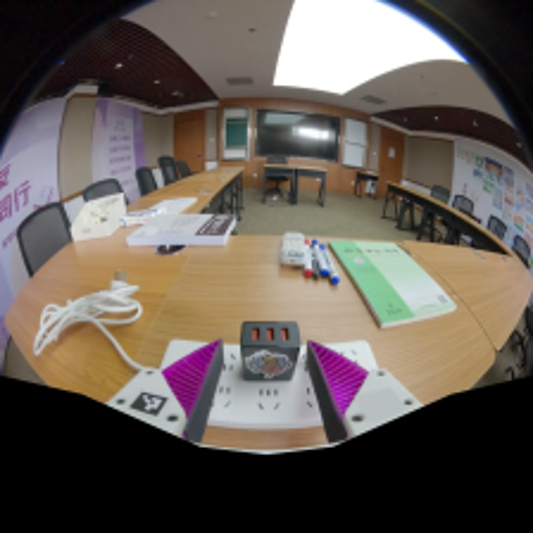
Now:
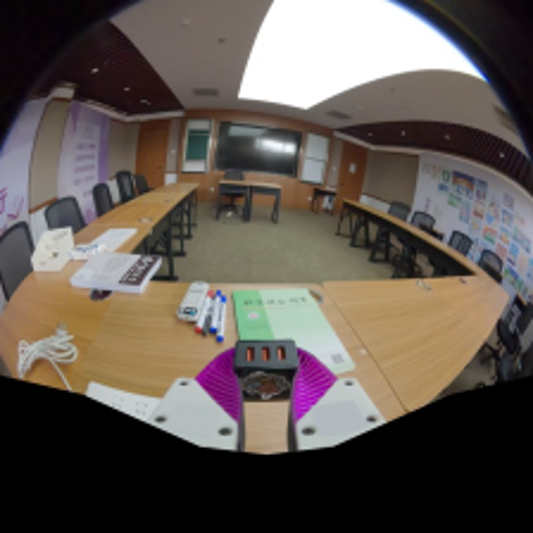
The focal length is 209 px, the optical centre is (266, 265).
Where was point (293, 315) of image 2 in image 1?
[393, 262]
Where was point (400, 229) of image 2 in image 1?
[445, 210]
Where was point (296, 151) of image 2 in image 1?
[335, 136]
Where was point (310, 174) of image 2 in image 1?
[351, 159]
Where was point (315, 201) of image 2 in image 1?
[358, 185]
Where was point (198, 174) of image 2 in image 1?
[239, 162]
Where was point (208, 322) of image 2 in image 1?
[317, 265]
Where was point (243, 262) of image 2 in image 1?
hidden
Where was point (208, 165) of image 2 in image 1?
[248, 152]
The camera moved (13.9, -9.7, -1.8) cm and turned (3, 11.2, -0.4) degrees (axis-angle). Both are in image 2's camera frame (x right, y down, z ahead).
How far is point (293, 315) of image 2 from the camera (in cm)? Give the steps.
Same point in image 1: (393, 262)
Lens distortion: too large to triangulate
Depth ≈ 47.0 cm
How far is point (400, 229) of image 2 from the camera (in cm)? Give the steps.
Same point in image 1: (445, 210)
Lens distortion: too large to triangulate
Depth ≈ 232.5 cm
